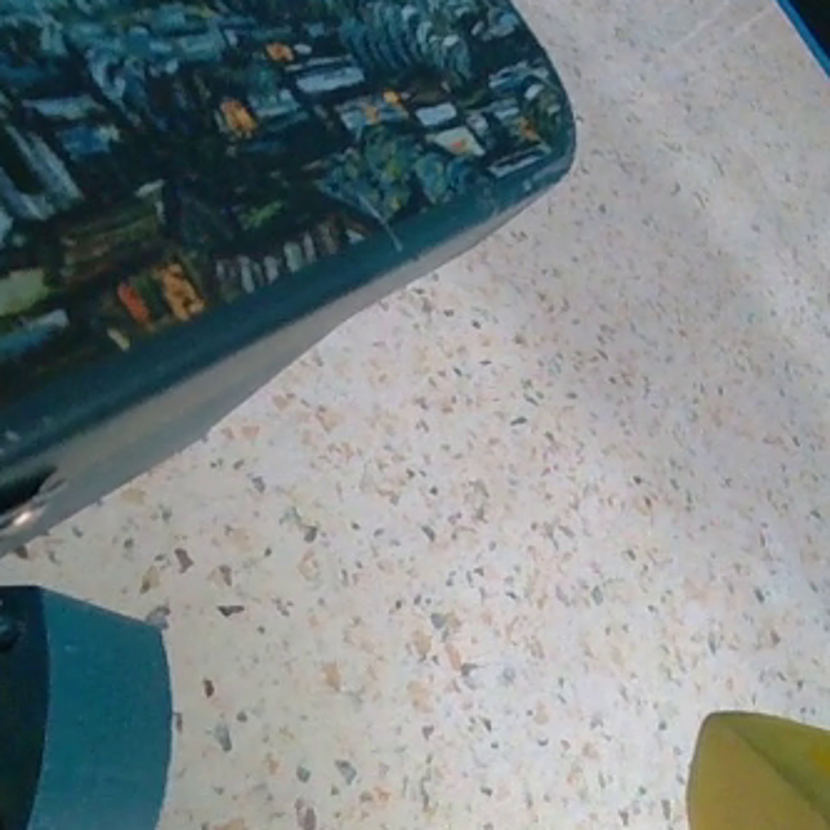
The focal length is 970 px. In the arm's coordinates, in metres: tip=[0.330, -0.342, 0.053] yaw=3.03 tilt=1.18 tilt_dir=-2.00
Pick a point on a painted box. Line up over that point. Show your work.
Painted box: pixel (23, 108)
Going straight down, the gripper lands at: (143, 825)
Offset right in the picture ≈ -0.050 m
Offset up in the picture ≈ 0.023 m
Picture right, in the arm's axes = (cos(yaw), sin(yaw)) = (cos(3.03), sin(3.03)) = (-0.994, 0.111)
Picture up, in the arm's axes = (-sin(yaw), cos(yaw)) = (-0.111, -0.994)
Move = offset right × picture right + offset up × picture up = -0.050 × (-0.994, 0.111) + 0.023 × (-0.111, -0.994) = (0.047, -0.028) m
New position = tip + move = (0.330, -0.342) + (0.047, -0.028) = (0.377, -0.370) m
Length of the move = √(0.047² + (-0.028)²) = 0.055 m
Lined up to begin with (within 0.02 m)? 0.055 ≥ 0.02, so no
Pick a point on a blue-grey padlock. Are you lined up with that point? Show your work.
Blue-grey padlock: pixel (63, 739)
Going straight down, the gripper lands at: (143, 825)
Offset right in the picture ≈ -0.027 m
Offset up in the picture ≈ -0.003 m
Picture right, in the arm's axes = (cos(yaw), sin(yaw)) = (cos(3.03), sin(3.03)) = (-0.994, 0.111)
Picture up, in the arm's axes = (-sin(yaw), cos(yaw)) = (-0.111, -0.994)
Move = offset right × picture right + offset up × picture up = -0.027 × (-0.994, 0.111) + (-0.003) × (-0.111, -0.994) = (0.027, 0.000) m
New position = tip + move = (0.330, -0.342) + (0.027, 0.000) = (0.357, -0.342) m
Length of the move = √(0.027² + 0.000²) = 0.027 m
Lined up (within 0.02 m)? 0.027 ≥ 0.02, so no
